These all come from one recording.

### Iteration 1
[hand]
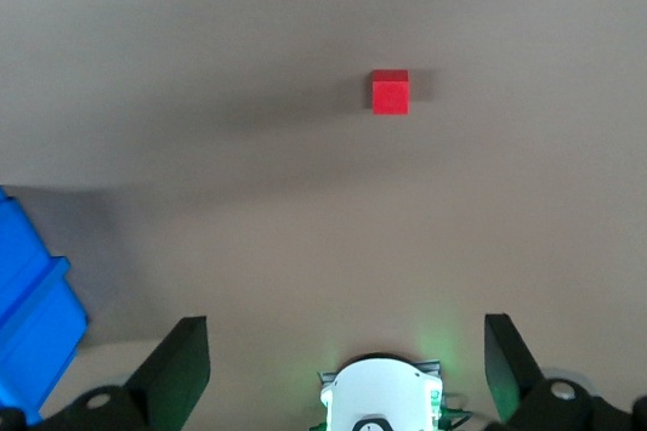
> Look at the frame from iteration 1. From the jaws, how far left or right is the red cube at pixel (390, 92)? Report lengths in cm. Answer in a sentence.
The horizontal offset in the image from the tool tip to the red cube at pixel (390, 92) is 2.5 cm right.

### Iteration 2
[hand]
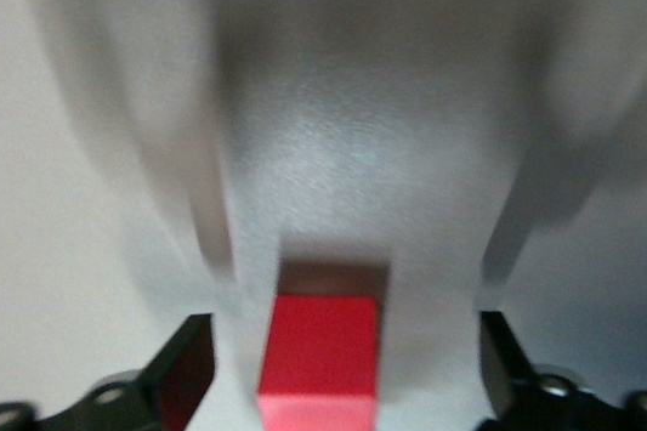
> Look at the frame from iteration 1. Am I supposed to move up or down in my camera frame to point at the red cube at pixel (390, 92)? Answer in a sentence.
In image space, the end effector points at the red cube at pixel (390, 92) after moving up.
